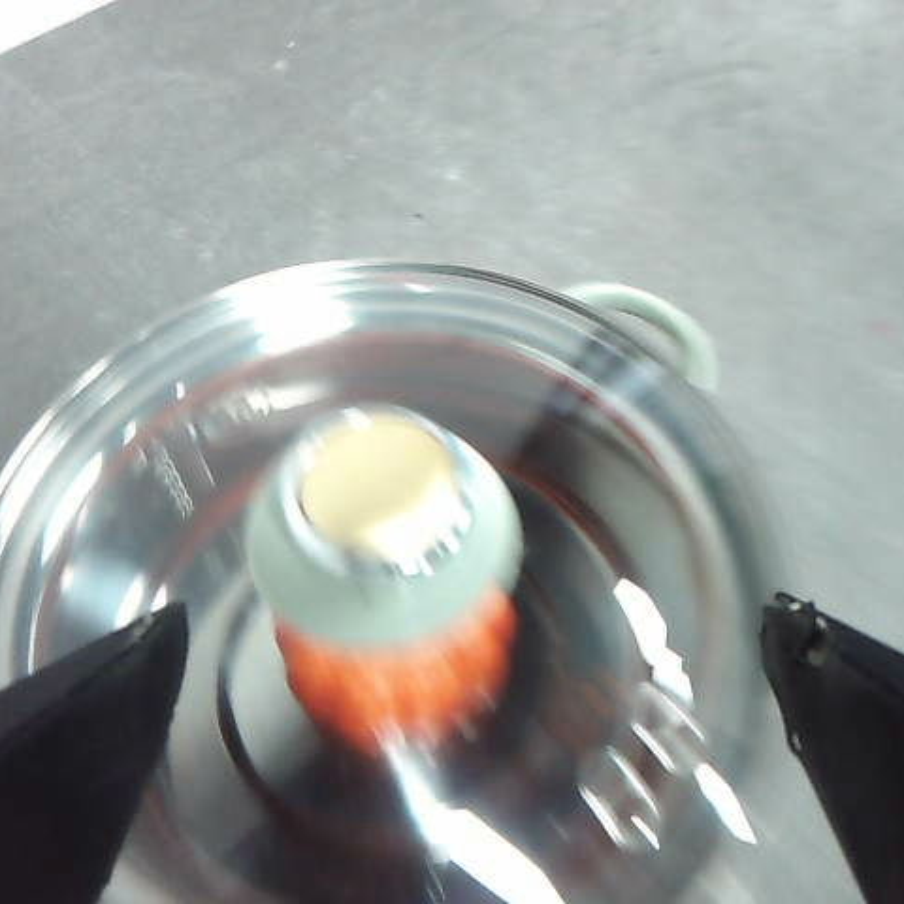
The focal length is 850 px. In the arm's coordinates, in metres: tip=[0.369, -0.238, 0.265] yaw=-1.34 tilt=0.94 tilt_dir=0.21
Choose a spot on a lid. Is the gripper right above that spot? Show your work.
Lid: pixel (571, 744)
Spot straight below the gripper: (467, 867)
Error right in the image ≈ 0.039 m
Error up in the image ≈ 0.035 m
Image right, in the arm's axes = (cos(yaw), sin(yaw)) = (cos(-1.34), sin(-1.34)) = (0.229, -0.973)
Image up, in the arm's axes = (-sin(yaw), cos(yaw)) = (0.973, 0.229)
Move = error right * image right + error up * image up = 0.039 * (0.229, -0.973) + 0.035 * (0.973, 0.229) = (0.043, -0.030) m
New position = tip + move = (0.369, -0.238) + (0.043, -0.030) = (0.412, -0.268) m
Length of the move = sqrt(0.043^2 + (-0.030)^2) = 0.052 m
Lined up (within 0.02 m)? 0.052 >= 0.02, so no
